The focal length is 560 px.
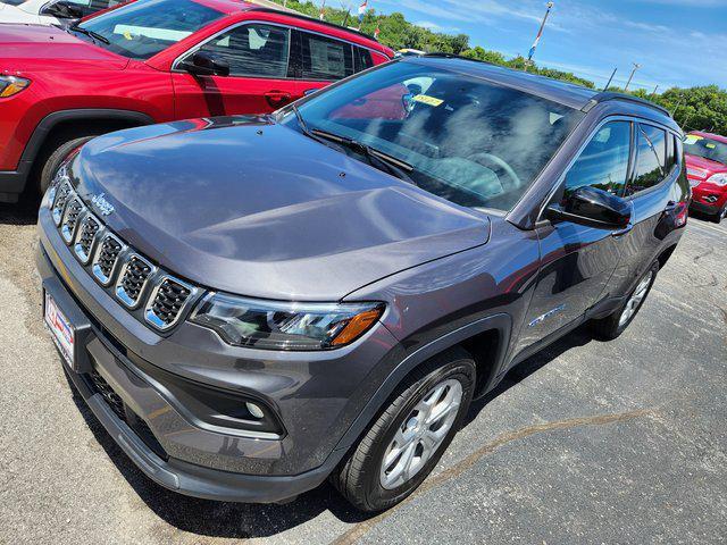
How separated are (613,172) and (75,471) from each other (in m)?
3.07

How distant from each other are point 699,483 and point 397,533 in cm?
194

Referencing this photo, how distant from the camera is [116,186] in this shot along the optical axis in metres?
2.08

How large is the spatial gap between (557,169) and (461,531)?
164 cm

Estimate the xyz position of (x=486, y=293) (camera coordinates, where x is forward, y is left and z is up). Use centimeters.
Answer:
(214, -47, -8)

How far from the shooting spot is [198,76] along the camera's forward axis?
174 inches

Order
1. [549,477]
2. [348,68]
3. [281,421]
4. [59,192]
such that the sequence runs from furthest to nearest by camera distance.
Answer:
[348,68] → [549,477] → [59,192] → [281,421]

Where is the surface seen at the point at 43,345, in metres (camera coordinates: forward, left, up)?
(2.88, 1.65, -0.38)

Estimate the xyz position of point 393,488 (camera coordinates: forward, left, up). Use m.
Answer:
(2.29, -0.12, -0.89)

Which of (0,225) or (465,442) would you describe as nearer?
(465,442)

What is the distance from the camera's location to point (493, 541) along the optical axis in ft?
7.72

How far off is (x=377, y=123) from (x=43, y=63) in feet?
7.76

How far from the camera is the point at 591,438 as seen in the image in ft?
10.7

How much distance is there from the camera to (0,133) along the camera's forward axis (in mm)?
3588

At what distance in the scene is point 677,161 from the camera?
4.23m

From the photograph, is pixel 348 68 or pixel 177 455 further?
pixel 348 68

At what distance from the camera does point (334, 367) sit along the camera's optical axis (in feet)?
5.58

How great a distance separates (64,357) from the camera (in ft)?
6.95

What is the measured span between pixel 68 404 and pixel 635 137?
3433 mm

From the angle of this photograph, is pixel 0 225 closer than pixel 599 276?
No

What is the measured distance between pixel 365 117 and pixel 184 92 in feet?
6.40

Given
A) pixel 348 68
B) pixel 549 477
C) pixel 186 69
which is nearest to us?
pixel 549 477

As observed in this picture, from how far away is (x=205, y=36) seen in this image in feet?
14.7
